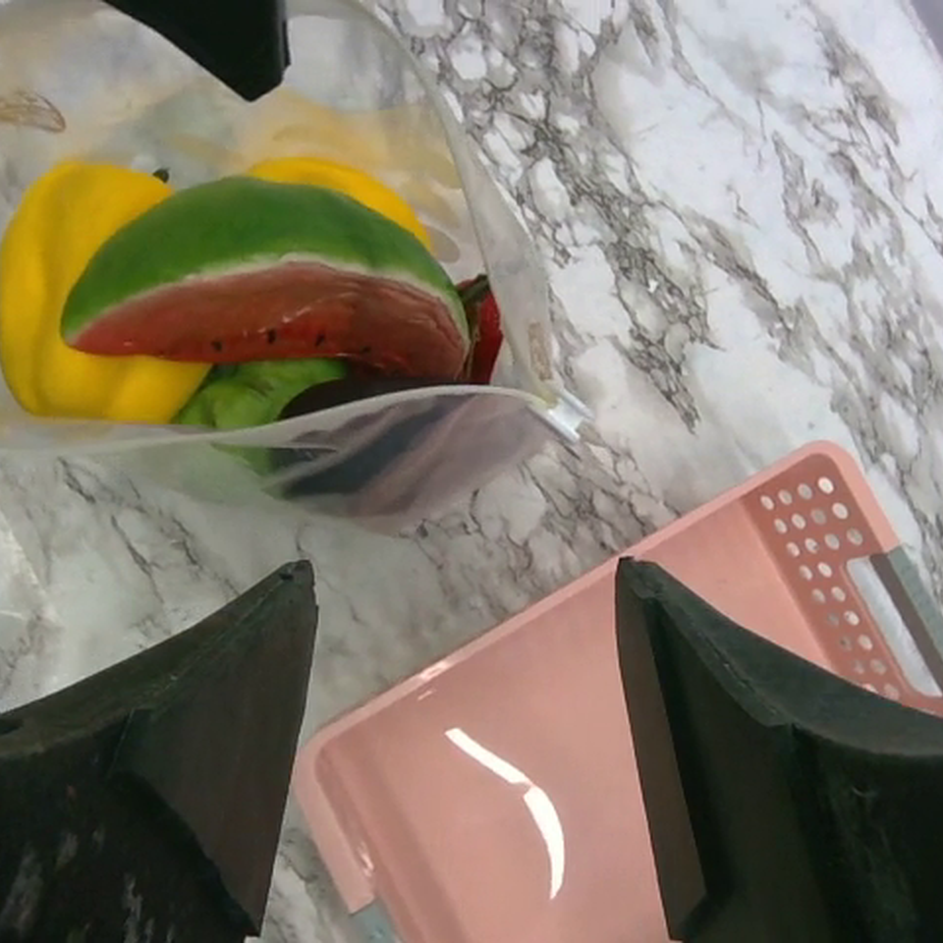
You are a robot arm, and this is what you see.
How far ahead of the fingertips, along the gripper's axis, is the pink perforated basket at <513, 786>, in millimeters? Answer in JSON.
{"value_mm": 49}

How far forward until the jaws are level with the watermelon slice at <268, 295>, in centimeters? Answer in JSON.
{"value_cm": 11}

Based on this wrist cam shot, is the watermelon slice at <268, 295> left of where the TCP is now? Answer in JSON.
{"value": true}

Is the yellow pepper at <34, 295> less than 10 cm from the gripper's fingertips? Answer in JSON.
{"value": false}

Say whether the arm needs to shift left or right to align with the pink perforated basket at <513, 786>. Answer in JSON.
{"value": "right"}

